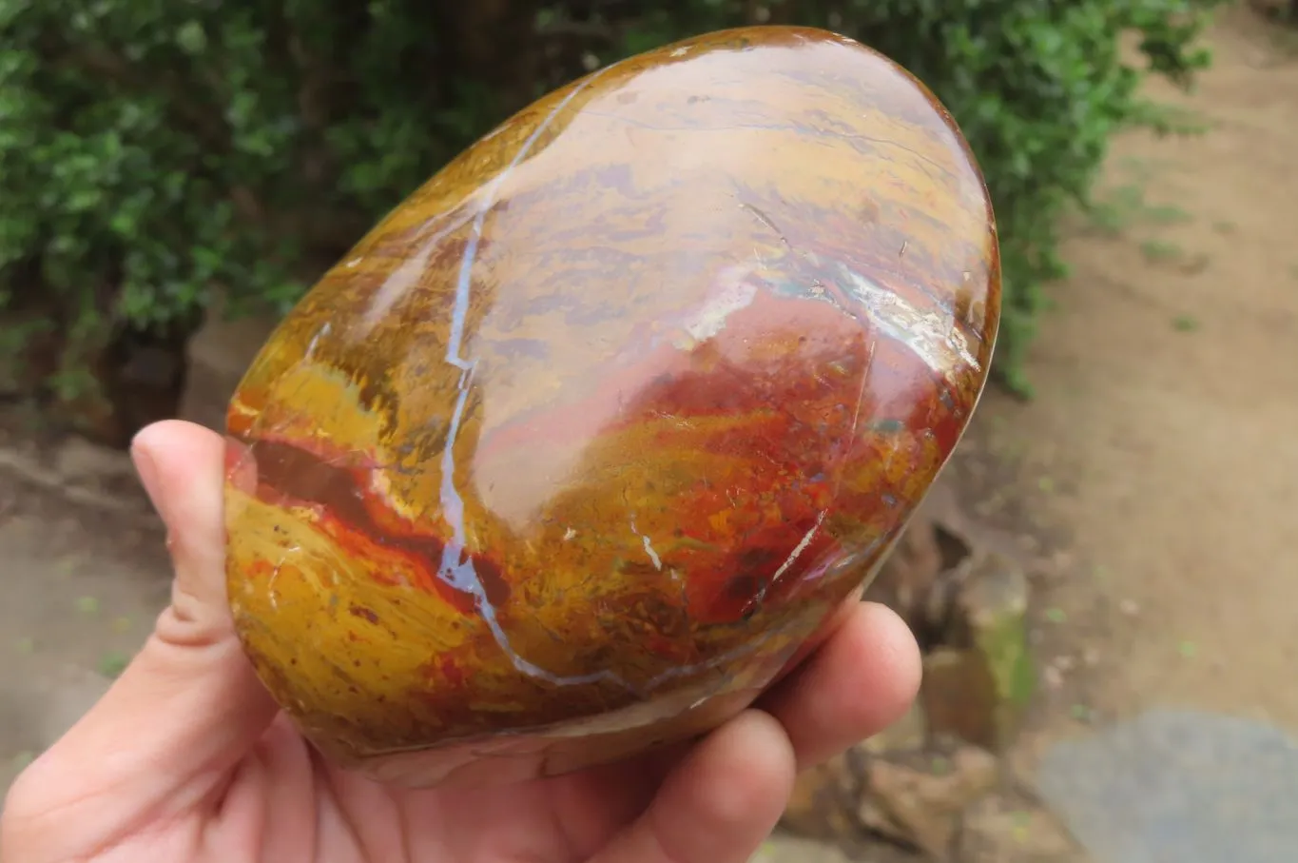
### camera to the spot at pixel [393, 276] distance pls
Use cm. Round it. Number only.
28

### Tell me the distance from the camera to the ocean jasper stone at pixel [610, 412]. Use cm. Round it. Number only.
25

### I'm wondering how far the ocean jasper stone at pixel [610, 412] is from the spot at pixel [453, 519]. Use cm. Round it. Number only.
3

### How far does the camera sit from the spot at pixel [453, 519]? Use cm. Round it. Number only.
25

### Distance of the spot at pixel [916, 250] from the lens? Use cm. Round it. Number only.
26

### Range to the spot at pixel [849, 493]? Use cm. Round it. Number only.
26

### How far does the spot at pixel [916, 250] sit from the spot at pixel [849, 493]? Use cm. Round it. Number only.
4

